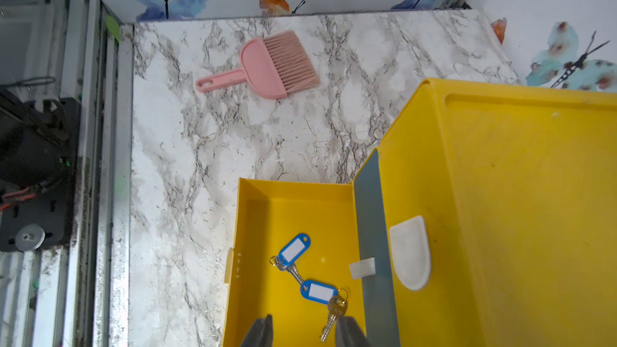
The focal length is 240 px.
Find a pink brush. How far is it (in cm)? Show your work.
Location: (278, 71)
Edge pixels: (202, 92), (306, 54)
Size in pixels = √((306 − 202)² + (92 − 54)²) = 111 px
Real size ≈ 18.7 cm
Distance = focal length × real size ÷ size in pixels = 240 × 18.7 ÷ 111 = 40.4 cm
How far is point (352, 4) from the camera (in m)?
0.516
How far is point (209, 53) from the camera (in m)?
0.403
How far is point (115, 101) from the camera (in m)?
0.371
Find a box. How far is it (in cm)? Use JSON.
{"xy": [512, 164], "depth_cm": 12.5}
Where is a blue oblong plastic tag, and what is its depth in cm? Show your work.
Location: (292, 251)
Edge pixels: (280, 262), (307, 235)
Size in pixels = √((307 − 280)² + (262 − 235)²) = 38 px
Real size ≈ 4.9 cm
Distance = focal length × real size ÷ size in pixels = 240 × 4.9 ÷ 38 = 30.9 cm
